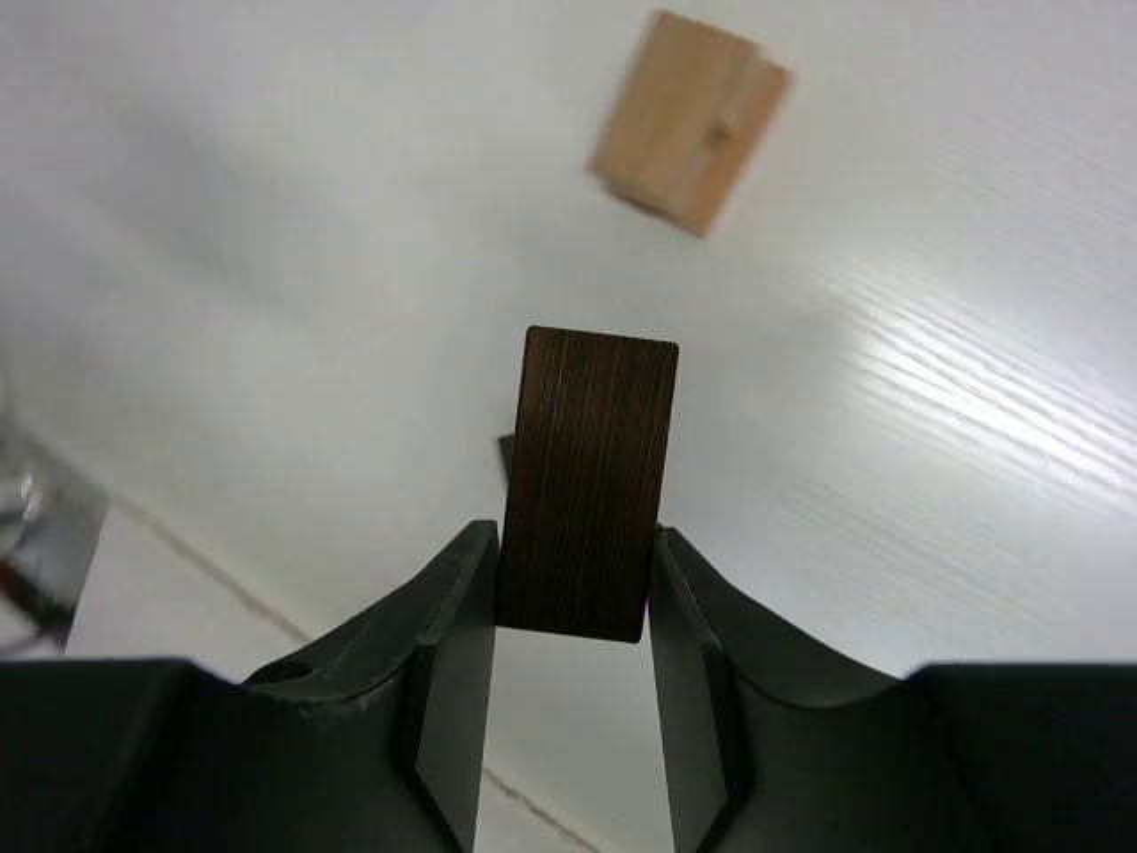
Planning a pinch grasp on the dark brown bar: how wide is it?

The dark brown bar: about 2.9 centimeters.

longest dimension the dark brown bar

I'd put the dark brown bar at 5.8 centimeters.

